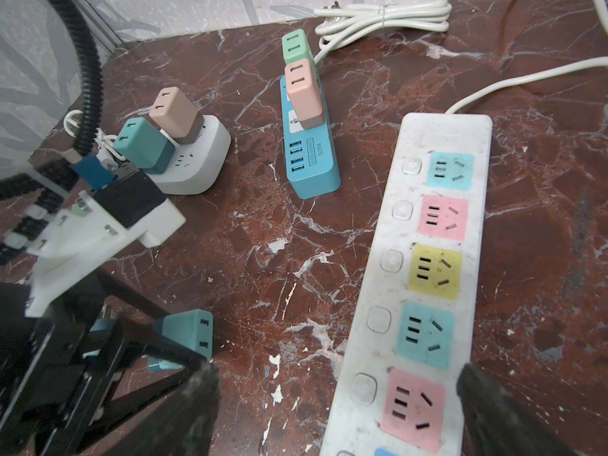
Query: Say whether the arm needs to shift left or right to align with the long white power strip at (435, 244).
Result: right
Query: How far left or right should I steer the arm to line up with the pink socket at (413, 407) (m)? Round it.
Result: right 0.05 metres
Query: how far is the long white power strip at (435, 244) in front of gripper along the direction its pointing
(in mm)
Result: 108 millimetres
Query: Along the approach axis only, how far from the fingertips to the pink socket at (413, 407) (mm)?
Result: 34 millimetres
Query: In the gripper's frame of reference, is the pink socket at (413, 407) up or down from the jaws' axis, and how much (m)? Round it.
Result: down 0.08 metres
